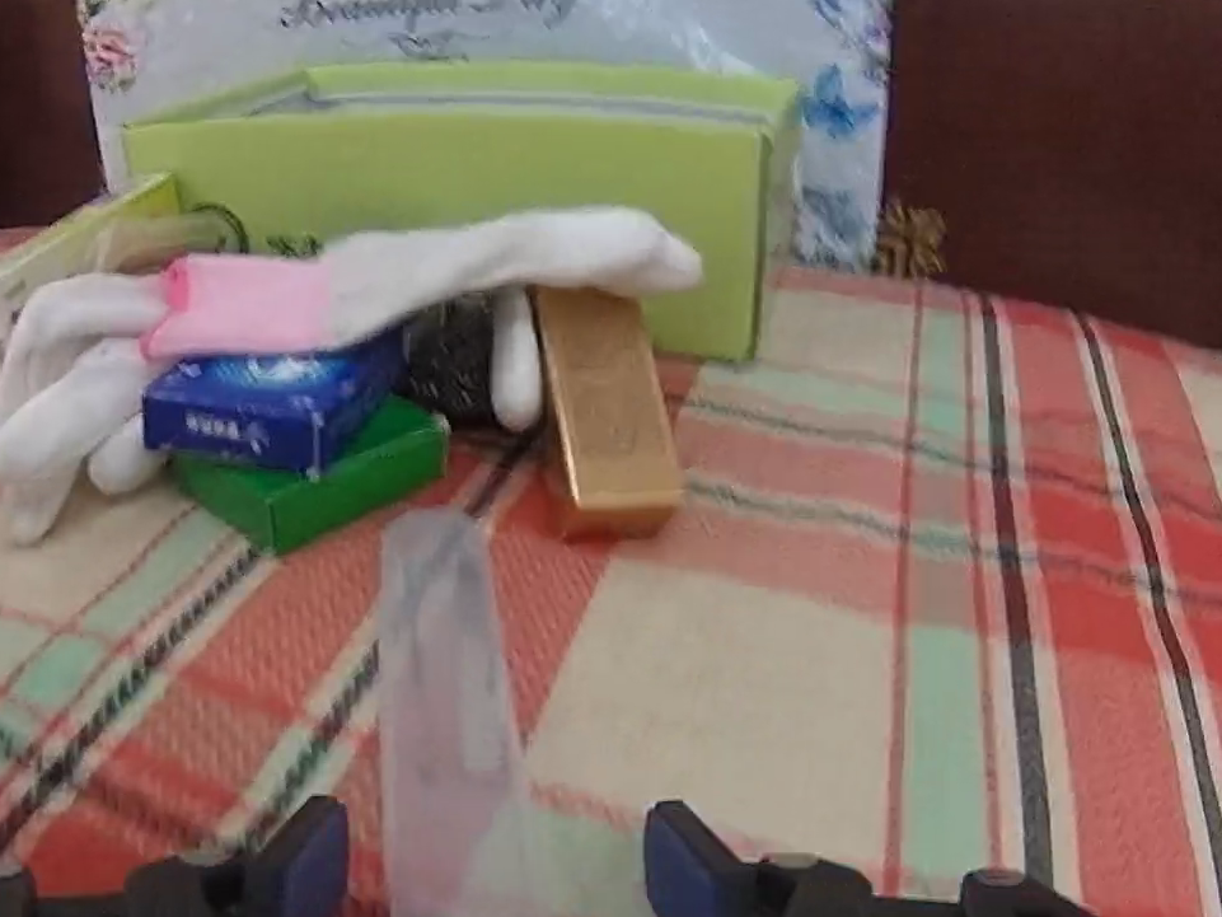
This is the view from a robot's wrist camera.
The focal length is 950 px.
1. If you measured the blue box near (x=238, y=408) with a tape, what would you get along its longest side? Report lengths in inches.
Roughly 2.7 inches
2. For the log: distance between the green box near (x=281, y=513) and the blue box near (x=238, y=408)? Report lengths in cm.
Roughly 3.0 centimetres
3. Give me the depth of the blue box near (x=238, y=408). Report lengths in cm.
Roughly 24.3 centimetres
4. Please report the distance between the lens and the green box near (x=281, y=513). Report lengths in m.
Roughly 0.249 metres
